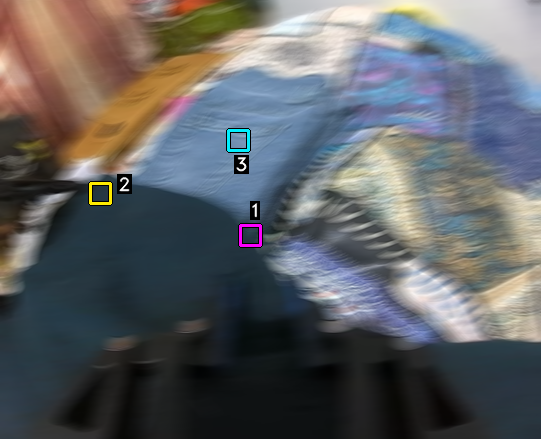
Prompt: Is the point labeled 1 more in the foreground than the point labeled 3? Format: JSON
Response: {"estimate": true}

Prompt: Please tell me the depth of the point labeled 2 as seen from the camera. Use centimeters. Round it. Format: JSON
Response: {"estimate_cm": 21}

